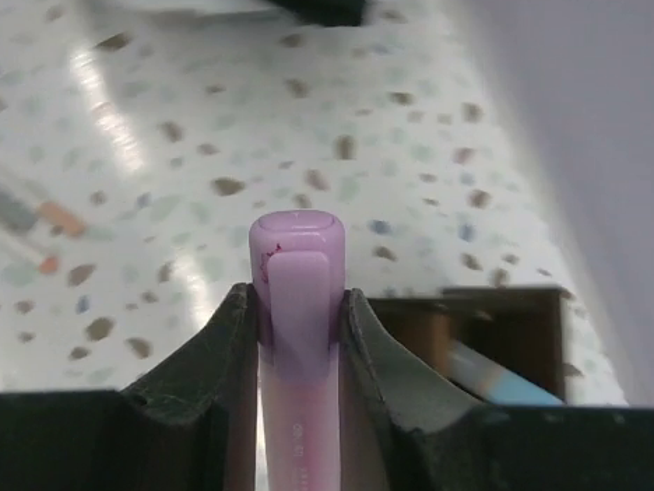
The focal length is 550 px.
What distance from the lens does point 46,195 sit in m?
0.385

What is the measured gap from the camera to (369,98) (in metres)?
0.475

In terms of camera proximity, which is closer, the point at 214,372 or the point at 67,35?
the point at 214,372

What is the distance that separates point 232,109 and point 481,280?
259 millimetres

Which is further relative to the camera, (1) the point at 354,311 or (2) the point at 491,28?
(2) the point at 491,28

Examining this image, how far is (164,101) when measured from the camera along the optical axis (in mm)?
419

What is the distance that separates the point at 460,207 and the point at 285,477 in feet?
1.216

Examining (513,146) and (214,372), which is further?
(513,146)

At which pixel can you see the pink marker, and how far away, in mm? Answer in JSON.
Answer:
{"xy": [296, 256], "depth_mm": 127}

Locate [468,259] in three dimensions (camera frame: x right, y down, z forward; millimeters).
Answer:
(124, 12, 488)

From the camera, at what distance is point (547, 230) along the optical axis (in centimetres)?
52.0

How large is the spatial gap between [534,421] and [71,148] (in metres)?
0.420

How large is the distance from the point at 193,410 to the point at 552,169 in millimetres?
509

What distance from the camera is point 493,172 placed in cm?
50.7

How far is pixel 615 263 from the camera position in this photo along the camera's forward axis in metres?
0.503

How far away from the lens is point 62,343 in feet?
1.238

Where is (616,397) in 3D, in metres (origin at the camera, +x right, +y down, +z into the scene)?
(0.268, 0.140, 0.518)

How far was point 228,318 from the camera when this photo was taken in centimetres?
11.9
